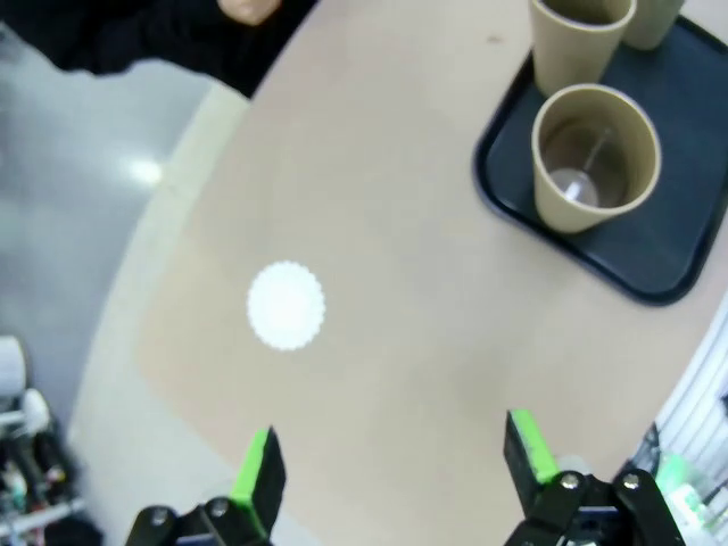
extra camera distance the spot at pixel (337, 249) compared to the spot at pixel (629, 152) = 184 mm
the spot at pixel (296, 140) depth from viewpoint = 466 mm
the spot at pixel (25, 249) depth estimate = 2026 mm
